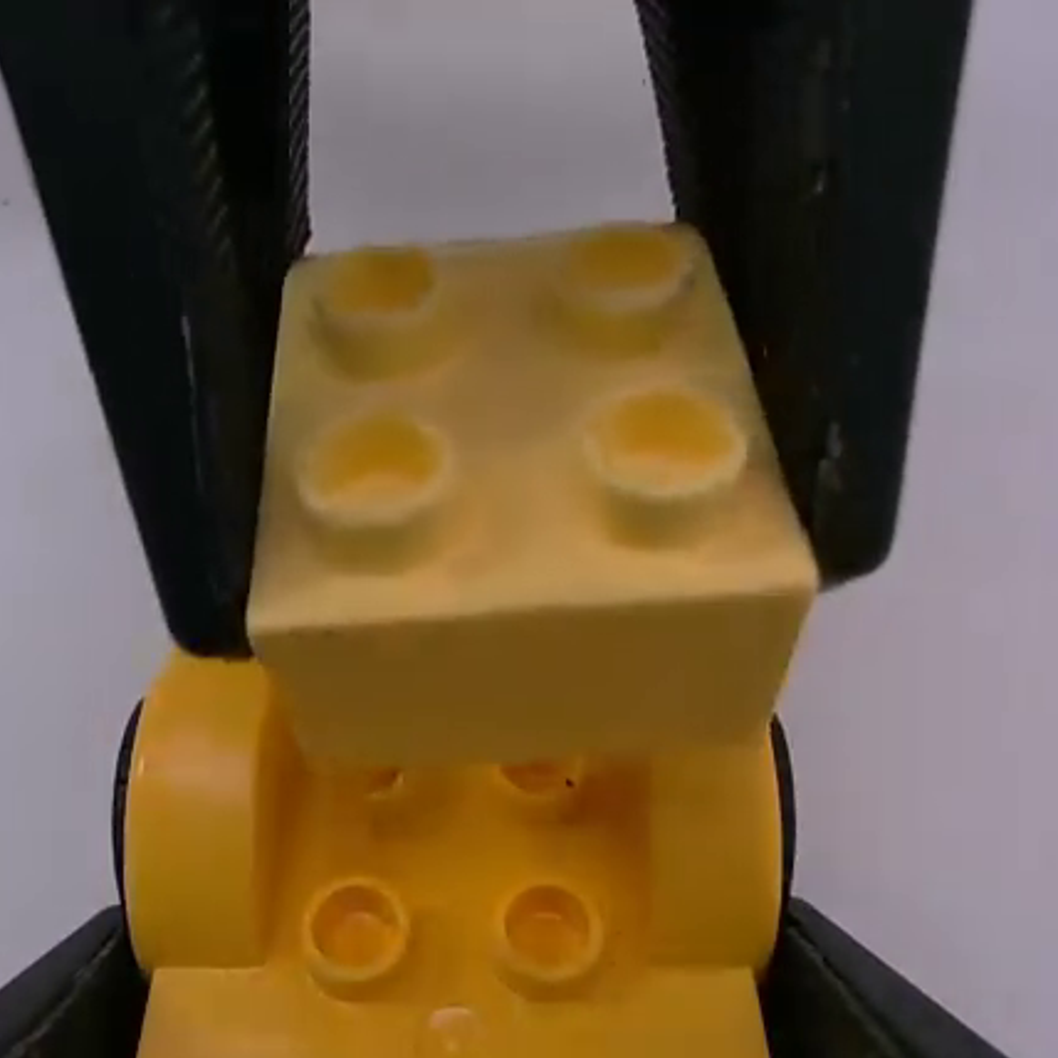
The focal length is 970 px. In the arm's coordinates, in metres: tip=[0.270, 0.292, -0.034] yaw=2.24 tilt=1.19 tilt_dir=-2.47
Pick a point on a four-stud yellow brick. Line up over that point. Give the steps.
Four-stud yellow brick: pixel (512, 557)
Going straight down, the gripper lands at: (457, 960)
Error right in the picture ~ 0.004 m
Error up in the picture ~ 0.002 m
Picture right, in the arm's axes = (cos(yaw), sin(yaw)) = (cos(2.24), sin(2.24)) = (-0.620, 0.784)
Picture up, in the arm's axes = (-sin(yaw), cos(yaw)) = (-0.784, -0.620)
Move = error right * picture right + error up * picture up = 0.004 * (-0.620, 0.784) + 0.002 * (-0.784, -0.620) = (-0.004, 0.002) m
New position = tip + move = (0.270, 0.292) + (-0.004, 0.002) = (0.266, 0.294) m
Length of the move = sqrt((-0.004)**2 + 0.002**2) = 0.004 m
Lined up to begin with (within 0.02 m)? 0.004 < 0.02, so yes
